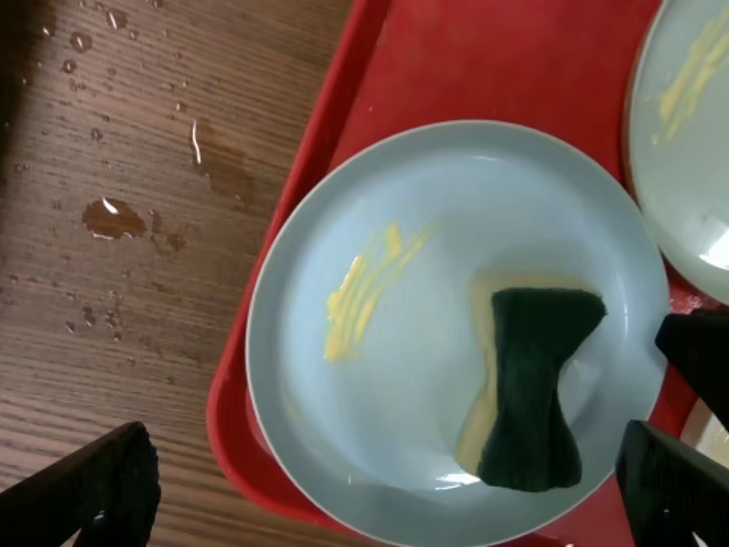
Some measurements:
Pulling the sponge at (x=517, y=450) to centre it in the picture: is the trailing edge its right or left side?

right

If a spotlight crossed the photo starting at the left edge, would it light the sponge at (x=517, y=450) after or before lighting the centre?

after

